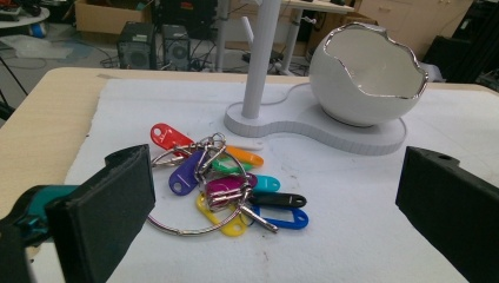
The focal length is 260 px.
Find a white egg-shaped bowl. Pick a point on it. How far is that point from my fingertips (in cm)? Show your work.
Where the fingertips would meet: at (271, 158), depth ≈ 11.4 cm
White egg-shaped bowl: at (367, 76), depth ≈ 36.4 cm
Ahead = object depth - fingertip depth = 36.4 - 11.4 = 25.0 cm
Right of the fingertips ≈ 15.9 cm
Down from the fingertips ≈ -10.1 cm
Distance = √(ahead² + right² + down²) = √(25.0² + 15.9² + (-10.1)²) = 31.3 cm
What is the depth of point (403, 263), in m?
0.193
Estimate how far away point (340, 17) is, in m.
2.188
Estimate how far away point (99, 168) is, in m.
0.223
